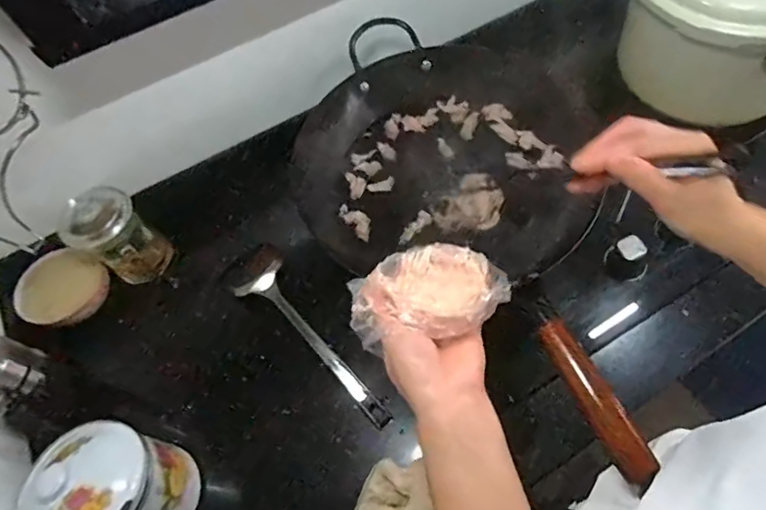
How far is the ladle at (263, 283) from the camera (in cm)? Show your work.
Endpoints: (235, 259), (392, 417)
Real size ≈ 28.5 cm
Size in the image = sqrt((392 - 235)^2 + (417 - 259)^2) = 223 px
Focal length ≈ 530 px
Distance = focal length * real size / size in the image = 530 * 28.5 / 223 = 67.7 cm
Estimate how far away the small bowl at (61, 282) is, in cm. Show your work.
Endpoints: (14, 288), (109, 288)
Real size ≈ 12.1 cm
Size in the image = 109 - 14 = 95 px
Distance = focal length * real size / size in the image = 530 * 12.1 / 95 = 67.5 cm
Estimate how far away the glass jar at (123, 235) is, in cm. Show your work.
Endpoints: (68, 201), (169, 264)
Real size ≈ 15.4 cm
Size in the image = sqrt((169 - 68)^2 + (264 - 201)^2) = 119 px
Distance = focal length * real size / size in the image = 530 * 15.4 / 119 = 68.6 cm
